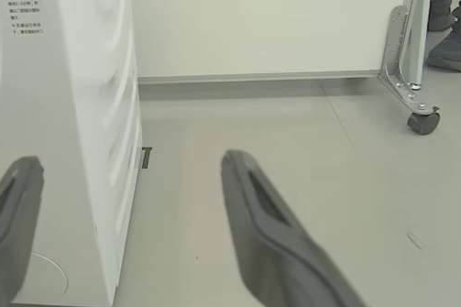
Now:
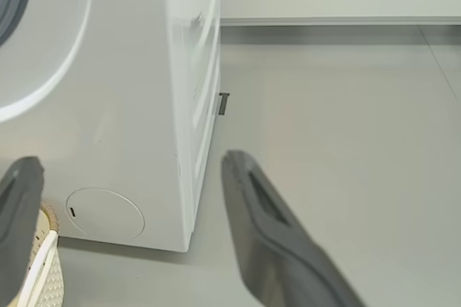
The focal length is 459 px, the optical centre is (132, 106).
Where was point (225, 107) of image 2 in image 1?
[147, 161]
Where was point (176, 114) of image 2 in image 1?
[87, 174]
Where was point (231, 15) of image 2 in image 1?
[148, 74]
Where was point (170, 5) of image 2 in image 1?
[73, 77]
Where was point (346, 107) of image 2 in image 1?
[257, 156]
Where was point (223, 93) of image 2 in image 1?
[145, 148]
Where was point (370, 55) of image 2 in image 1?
[277, 107]
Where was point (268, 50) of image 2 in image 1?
[187, 106]
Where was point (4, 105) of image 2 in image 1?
out of view
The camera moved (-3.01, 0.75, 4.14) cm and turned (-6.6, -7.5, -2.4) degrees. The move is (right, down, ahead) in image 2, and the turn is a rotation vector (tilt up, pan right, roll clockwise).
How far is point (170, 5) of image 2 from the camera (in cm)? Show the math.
In image 1: (73, 77)
Lens distortion: small
With the camera's turn undone = (73, 77) rotated by (6.6, 7.5, 2.4) degrees = (135, 22)
Shift in x = 135 - 170 = -35 px
Pixels from centre = 135 - 132 = 3 px
Depth = (focal length * move right - pixels from centre * move ahead) / shift = (459 * (-3.01) - 3 * 4.14) / (-35) = (-1381.59 - 12.42) / (-35) = -1394.01 / (-35) = 39.8 cm
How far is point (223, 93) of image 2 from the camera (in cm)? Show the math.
In image 1: (145, 148)
Lens distortion: small
With the camera's turn undone = (145, 148) rotated by (6.6, 7.5, 2.4) degrees = (205, 97)
Shift in x = 205 - 223 = -18 px
Pixels from centre = 205 - 132 = 73 px
Depth = (focal length * move right - pixels from centre * move ahead) / shift = (459 * (-3.01) - 73 * 4.14) / (-18) = (-1381.59 - 302.22) / (-18) = -1683.81 / (-18) = 93.5 cm
